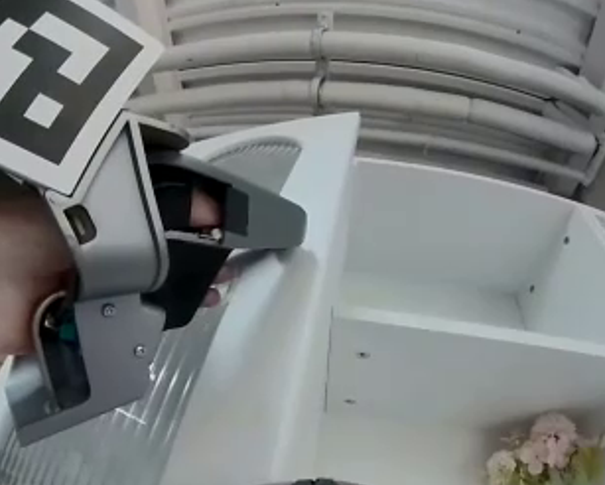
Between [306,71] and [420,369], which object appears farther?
[306,71]

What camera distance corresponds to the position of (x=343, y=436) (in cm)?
35.3

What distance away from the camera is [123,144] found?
0.09 meters

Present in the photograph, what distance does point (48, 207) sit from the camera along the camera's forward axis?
74mm

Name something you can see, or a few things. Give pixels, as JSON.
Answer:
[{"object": "door", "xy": [253, 365]}]

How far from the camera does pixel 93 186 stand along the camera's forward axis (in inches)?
3.29

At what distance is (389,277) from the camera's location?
1.980 feet

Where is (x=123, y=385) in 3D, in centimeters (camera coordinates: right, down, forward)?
(-7.8, 5.6, 10.5)

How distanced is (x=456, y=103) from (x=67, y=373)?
1.14m

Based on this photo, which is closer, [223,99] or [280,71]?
[223,99]

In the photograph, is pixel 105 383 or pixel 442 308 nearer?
pixel 105 383

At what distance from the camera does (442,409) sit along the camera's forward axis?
0.32 m

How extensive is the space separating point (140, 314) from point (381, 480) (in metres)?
0.38

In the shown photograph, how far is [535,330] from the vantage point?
47.2 centimetres

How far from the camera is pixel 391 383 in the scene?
29.9 centimetres

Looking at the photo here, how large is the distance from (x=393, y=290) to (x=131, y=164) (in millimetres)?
556

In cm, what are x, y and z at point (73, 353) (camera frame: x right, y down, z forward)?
(-9.6, 4.0, 10.0)

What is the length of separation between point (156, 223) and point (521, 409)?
433 millimetres
